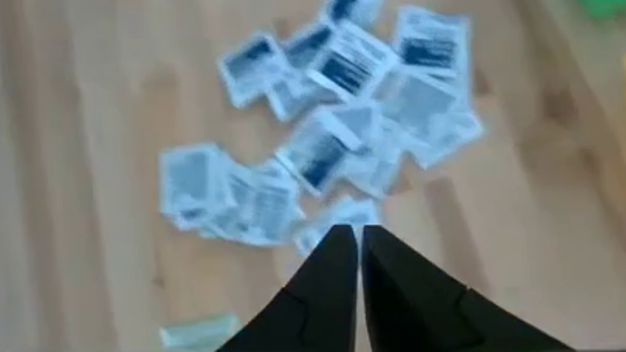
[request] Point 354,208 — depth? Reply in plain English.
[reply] 34.3 cm or so.
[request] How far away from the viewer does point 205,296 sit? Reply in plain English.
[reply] Roughly 36.5 cm from the viewpoint.
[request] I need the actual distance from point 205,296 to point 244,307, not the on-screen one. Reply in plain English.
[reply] They're about 3.1 cm apart.
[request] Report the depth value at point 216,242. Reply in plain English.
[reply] Roughly 36.9 cm from the viewpoint.
